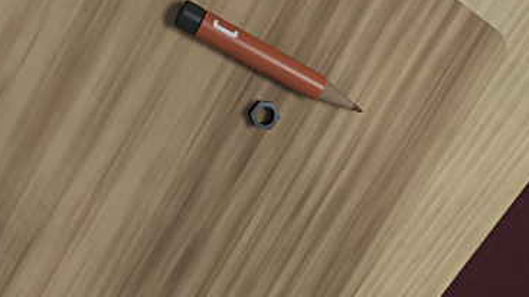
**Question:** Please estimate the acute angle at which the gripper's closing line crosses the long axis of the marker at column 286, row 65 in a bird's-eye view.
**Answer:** 28 deg

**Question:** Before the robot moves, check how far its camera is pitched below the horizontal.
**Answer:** 70 deg

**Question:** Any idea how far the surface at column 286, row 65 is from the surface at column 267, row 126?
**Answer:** 1.2 inches

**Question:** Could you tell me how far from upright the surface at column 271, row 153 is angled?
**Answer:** 90 deg

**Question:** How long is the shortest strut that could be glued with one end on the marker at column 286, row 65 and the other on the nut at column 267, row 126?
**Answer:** 0.4 inches

